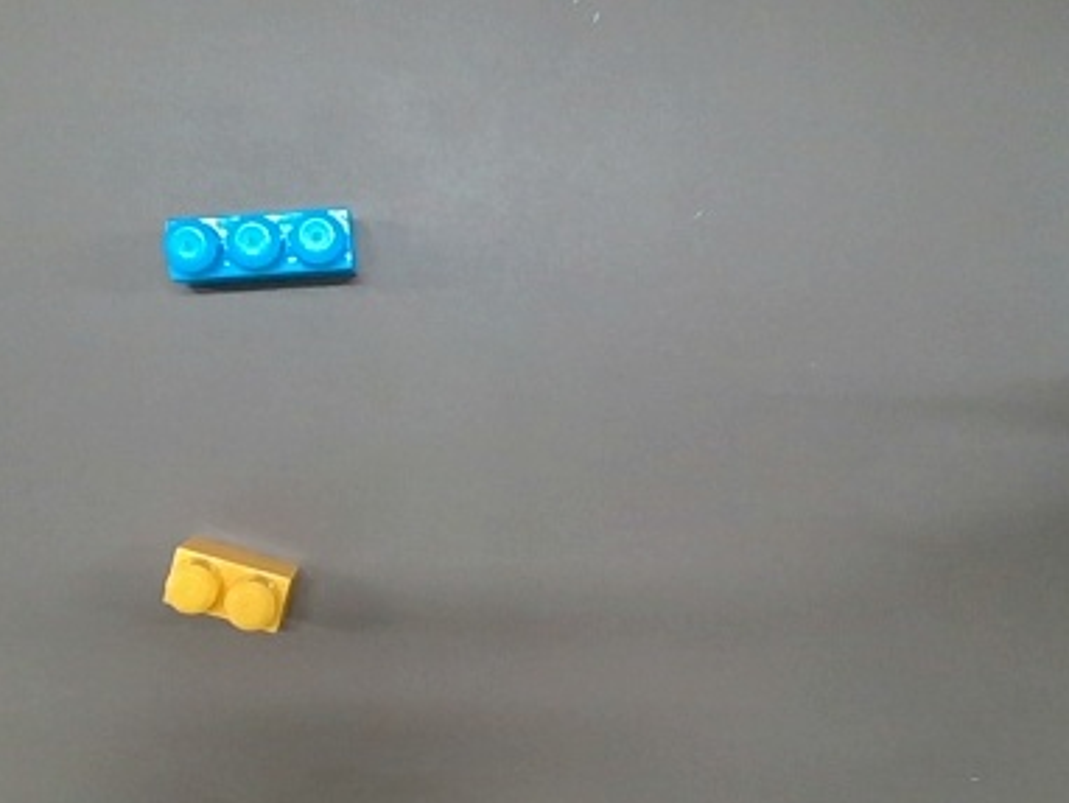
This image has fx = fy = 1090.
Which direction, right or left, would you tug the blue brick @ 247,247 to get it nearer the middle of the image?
Right.

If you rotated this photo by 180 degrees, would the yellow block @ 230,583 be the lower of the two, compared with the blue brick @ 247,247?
No.

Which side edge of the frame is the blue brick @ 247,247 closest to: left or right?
Left.

